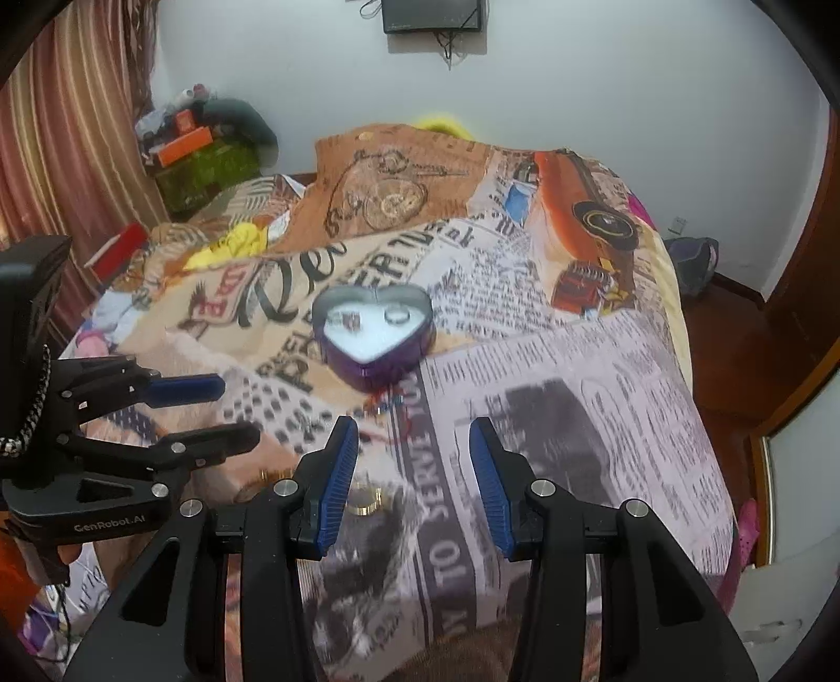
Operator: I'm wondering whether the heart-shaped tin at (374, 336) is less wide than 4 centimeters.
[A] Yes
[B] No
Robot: B
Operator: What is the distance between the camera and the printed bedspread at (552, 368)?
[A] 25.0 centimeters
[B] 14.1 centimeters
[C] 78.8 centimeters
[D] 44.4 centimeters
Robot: A
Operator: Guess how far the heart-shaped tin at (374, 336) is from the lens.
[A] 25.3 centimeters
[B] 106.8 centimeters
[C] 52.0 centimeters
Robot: A
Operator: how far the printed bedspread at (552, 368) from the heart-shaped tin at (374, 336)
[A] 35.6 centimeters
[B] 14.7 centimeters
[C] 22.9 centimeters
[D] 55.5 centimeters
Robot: B
